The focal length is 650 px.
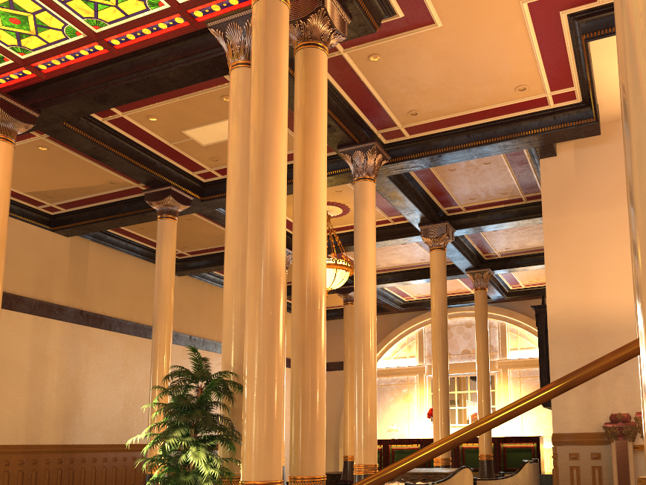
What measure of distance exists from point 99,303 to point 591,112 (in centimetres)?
1127

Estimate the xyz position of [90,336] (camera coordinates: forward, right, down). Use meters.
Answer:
(15.01, -5.30, 2.18)

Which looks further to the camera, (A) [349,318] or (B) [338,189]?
(A) [349,318]

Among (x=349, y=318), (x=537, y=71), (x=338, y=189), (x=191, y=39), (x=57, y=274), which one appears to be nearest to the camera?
(x=191, y=39)

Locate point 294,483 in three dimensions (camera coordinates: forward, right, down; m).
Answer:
(5.86, -0.24, 2.26)

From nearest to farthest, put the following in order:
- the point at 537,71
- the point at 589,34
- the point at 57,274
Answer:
the point at 589,34 → the point at 537,71 → the point at 57,274

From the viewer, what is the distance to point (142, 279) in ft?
55.4

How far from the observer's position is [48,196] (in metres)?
13.5

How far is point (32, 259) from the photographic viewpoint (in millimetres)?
14009

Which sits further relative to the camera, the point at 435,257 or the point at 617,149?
the point at 435,257

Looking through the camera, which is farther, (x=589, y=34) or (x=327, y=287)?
(x=327, y=287)

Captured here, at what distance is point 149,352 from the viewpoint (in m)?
16.6

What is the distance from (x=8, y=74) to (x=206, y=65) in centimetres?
286

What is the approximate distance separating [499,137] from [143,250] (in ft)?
31.7

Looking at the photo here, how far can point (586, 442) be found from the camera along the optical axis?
30.7 feet

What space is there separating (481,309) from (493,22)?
10302mm

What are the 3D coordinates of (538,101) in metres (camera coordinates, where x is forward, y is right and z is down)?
(9.89, 3.19, -2.07)

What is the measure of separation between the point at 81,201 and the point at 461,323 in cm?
1333

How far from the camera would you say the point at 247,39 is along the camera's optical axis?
7.59 metres

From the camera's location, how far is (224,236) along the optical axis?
1583 cm

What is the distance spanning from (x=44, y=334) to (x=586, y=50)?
11533mm

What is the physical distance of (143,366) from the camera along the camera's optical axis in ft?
53.7

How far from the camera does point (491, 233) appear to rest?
15.6 metres
